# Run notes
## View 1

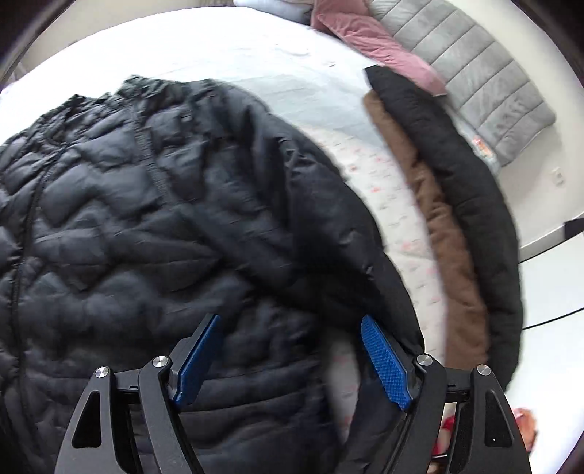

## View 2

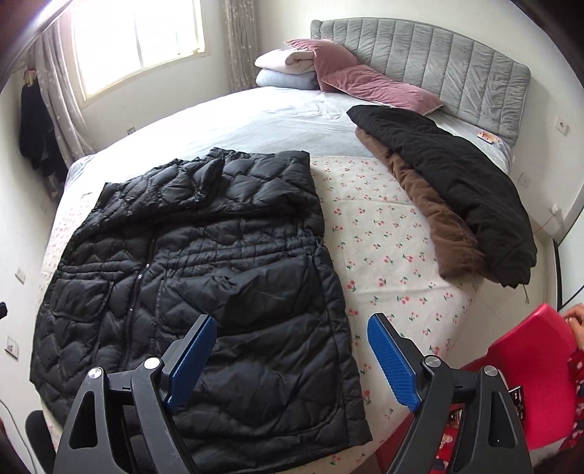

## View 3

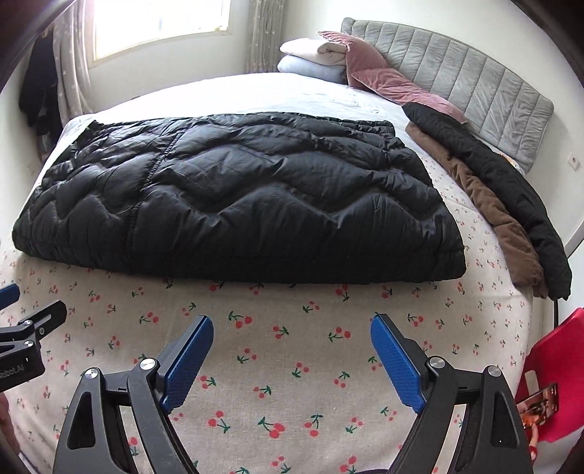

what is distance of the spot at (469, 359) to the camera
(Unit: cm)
The camera sees the spot at (469, 359) at a depth of 16.1cm.
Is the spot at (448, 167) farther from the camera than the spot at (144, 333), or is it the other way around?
Comparing how far the spot at (448, 167) and the spot at (144, 333) are from the camera, the farther is the spot at (448, 167).
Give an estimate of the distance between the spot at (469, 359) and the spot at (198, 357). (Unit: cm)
The distance separating the spot at (469, 359) and the spot at (198, 357) is roughly 24.7cm.
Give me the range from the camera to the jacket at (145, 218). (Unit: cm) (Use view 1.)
The jacket at (145, 218) lies at roughly 13.7cm from the camera.
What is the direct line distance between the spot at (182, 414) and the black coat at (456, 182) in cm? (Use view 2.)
A straight line from the spot at (182, 414) to the black coat at (456, 182) would be 50.9cm long.
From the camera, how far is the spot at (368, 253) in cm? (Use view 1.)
The spot at (368, 253) is at a depth of 10.5cm.
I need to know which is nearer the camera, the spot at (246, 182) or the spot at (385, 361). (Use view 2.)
Of the spot at (246, 182) and the spot at (385, 361), nearest the camera position is the spot at (385, 361).
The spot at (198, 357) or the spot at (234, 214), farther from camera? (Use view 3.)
Seen from the camera, of the spot at (198, 357) and the spot at (234, 214) the further one is the spot at (234, 214).
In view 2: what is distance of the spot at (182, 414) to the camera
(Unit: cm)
Along the camera's viewing axis, the spot at (182, 414) is 16.6cm out.
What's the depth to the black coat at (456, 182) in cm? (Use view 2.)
The black coat at (456, 182) sits 30.2cm from the camera.
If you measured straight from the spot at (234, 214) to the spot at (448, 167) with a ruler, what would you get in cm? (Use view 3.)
The distance from the spot at (234, 214) to the spot at (448, 167) is 50.5cm.
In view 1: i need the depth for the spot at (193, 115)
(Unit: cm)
From where the picture was taken, the spot at (193, 115) is about 17.6cm away.
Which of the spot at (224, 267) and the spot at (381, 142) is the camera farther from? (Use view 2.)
As for the spot at (224, 267) and the spot at (381, 142), the farther away is the spot at (381, 142).
